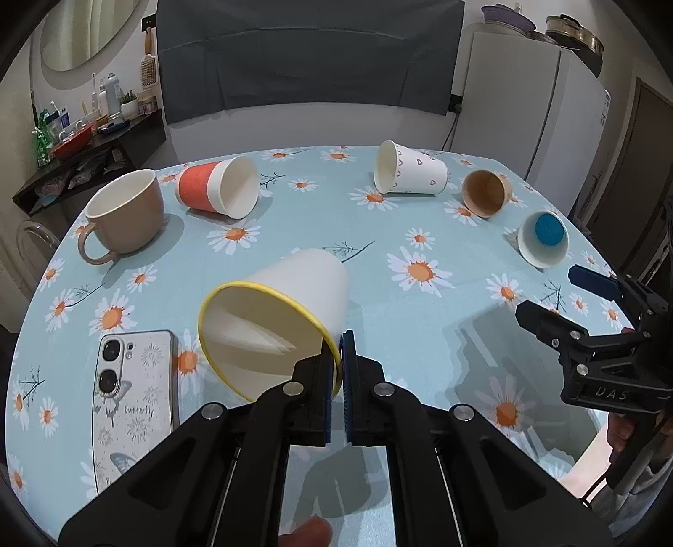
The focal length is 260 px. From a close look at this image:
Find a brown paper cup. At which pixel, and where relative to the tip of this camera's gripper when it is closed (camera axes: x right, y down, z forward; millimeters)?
(486, 198), offset (240, -156, 220)

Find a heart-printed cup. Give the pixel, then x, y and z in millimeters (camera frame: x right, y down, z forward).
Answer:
(410, 173), at (96, -128, 304)

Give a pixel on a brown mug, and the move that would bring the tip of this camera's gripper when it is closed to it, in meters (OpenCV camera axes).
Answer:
(126, 215), offset (-0.209, -0.094, 0.060)

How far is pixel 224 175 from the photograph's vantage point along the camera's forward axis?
232 millimetres

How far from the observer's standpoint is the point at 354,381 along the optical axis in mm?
83

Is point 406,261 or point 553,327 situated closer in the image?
point 553,327

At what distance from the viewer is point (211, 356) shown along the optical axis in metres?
0.119

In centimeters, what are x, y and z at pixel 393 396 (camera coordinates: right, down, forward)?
(1.8, 3.8, 7.2)

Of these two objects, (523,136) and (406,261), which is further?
(523,136)

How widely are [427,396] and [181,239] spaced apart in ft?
0.931

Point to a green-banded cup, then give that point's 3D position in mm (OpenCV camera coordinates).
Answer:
(543, 244), at (322, -46, 305)

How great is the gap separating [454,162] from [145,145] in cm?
89.6

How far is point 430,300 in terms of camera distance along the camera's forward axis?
220 millimetres

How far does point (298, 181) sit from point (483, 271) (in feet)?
0.885

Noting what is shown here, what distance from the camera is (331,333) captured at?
0.104m

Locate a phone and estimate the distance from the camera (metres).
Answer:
(134, 404), 0.120 metres

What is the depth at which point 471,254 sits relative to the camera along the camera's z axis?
27.0cm

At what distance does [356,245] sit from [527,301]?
0.172 meters

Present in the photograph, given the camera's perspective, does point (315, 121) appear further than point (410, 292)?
Yes

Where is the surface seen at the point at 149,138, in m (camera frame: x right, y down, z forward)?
(-0.622, -0.454, 0.611)

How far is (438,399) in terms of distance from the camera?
0.158 meters

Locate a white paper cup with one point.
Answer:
(290, 307)

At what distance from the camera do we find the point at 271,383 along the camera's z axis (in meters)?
0.139
